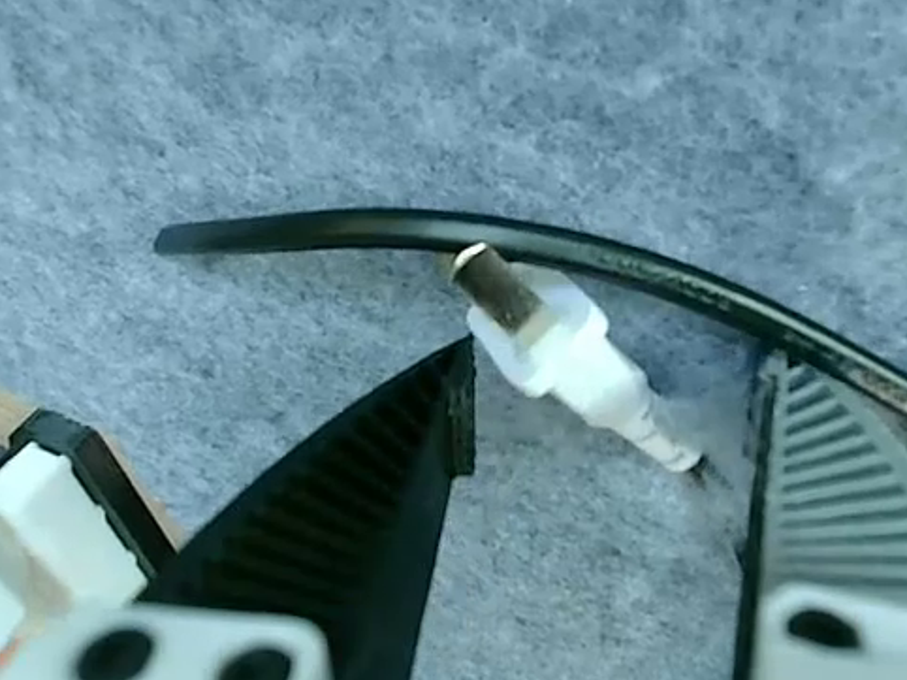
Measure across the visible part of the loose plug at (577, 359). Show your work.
Physical size ≈ 1.4 cm
Opposite edges: (537, 396), (608, 331)
Apparent size = √((608 − 537)² + (396 − 331)²) = 96 px
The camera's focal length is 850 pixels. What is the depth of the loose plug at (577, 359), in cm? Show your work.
Distance from the camera = focal length × physical size ÷ apparent size = 850 × 1.4 ÷ 96 = 12.4 cm
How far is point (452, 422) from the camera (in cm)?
12.1
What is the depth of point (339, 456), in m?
0.105
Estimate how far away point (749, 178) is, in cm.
11.4
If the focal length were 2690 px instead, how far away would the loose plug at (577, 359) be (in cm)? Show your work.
Distance from the camera = focal length × physical size ÷ apparent size = 2690 × 1.4 ÷ 96 = 39.2 cm
